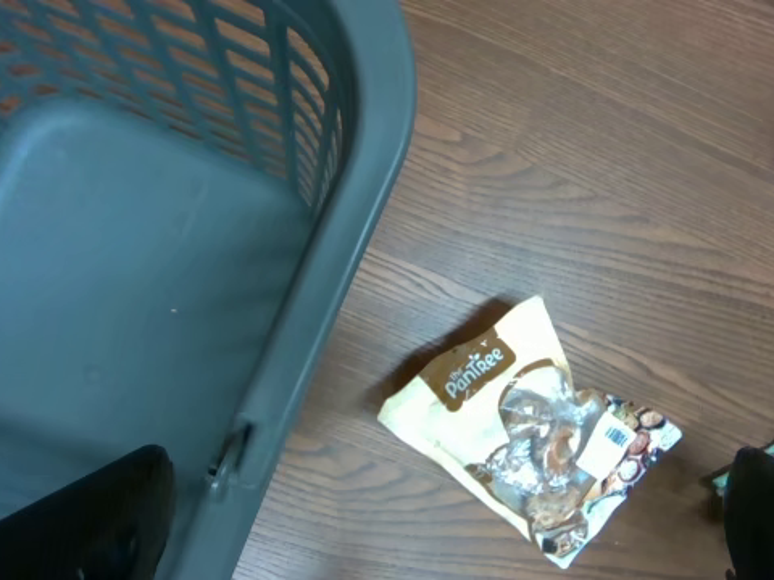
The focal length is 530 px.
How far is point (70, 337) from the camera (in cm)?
38.3
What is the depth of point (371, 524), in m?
0.42
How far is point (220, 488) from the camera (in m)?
0.15
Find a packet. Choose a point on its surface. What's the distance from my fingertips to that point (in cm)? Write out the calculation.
Where the fingertips would meet: pixel (437, 477), depth ~ 9.5 cm
Packet: pixel (545, 445), depth ~ 41.8 cm
Ahead = object depth - fingertip depth = 41.8 - 9.5 = 32.3 cm
Right of the fingertips ~ 8.3 cm
Down from the fingertips ~ 8.9 cm
Total distance = sqrt(ahead**2 + right**2 + down**2) = sqrt(32.3**2 + 8.3**2 + 8.9**2) = 34.5 cm
